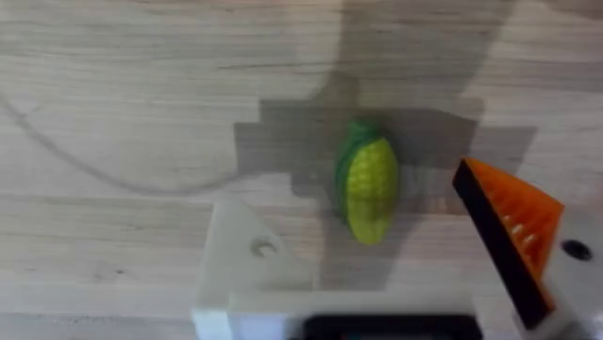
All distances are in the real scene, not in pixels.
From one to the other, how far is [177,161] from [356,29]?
5.02 inches

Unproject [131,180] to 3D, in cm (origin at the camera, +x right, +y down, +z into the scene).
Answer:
(-10.8, 0.7, 21.7)

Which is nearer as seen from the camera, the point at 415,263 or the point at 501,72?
the point at 501,72

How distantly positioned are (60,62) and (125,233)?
115 mm

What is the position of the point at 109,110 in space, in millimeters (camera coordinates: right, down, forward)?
(-109, -34, 195)

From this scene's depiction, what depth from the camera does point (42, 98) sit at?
0.629 ft

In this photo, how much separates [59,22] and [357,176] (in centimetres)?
17.1

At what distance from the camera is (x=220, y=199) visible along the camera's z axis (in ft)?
0.735

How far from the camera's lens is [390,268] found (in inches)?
9.98

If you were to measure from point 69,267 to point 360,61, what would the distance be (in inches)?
9.88

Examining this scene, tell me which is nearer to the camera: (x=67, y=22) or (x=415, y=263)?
(x=67, y=22)

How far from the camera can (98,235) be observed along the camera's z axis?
238 mm

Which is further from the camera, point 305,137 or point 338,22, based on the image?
point 305,137

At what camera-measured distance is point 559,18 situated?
0.569 ft

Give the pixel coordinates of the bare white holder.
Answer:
(246, 254)

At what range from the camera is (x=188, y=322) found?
11.12 inches

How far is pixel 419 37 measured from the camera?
0.177 m

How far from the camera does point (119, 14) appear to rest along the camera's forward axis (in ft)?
0.564
